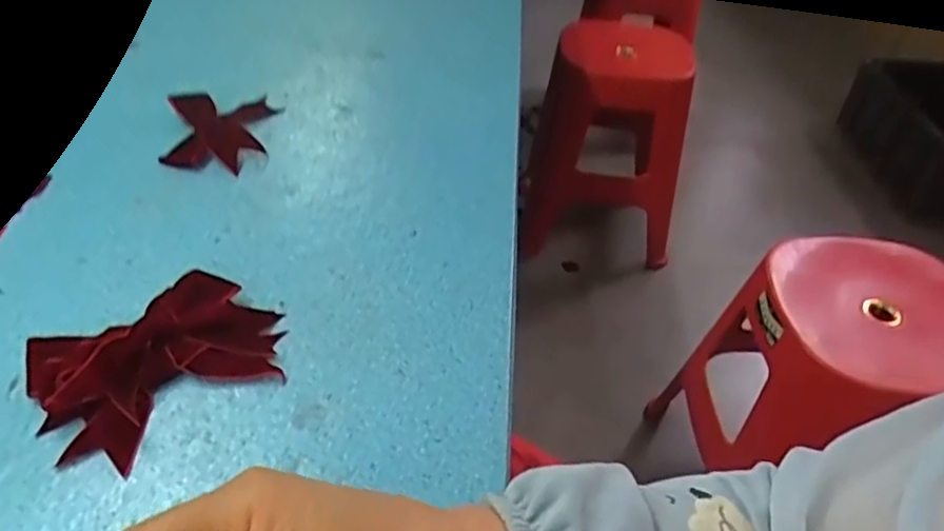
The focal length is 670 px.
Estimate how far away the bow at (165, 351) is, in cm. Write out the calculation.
Endpoints: (37, 434), (283, 331)
Physical size: about 17.2 cm
Size in the image = sqrt((283 - 37)^2 + (434 - 331)^2) = 267 px
Depth = focal length * physical size / size in the image = 670 * 17.2 / 267 = 43.2 cm
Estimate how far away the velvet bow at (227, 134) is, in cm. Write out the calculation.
Endpoints: (173, 110), (282, 110)
Physical size: about 10.3 cm
Size in the image = 282 - 173 = 109 px
Depth = focal length * physical size / size in the image = 670 * 10.3 / 109 = 63.3 cm
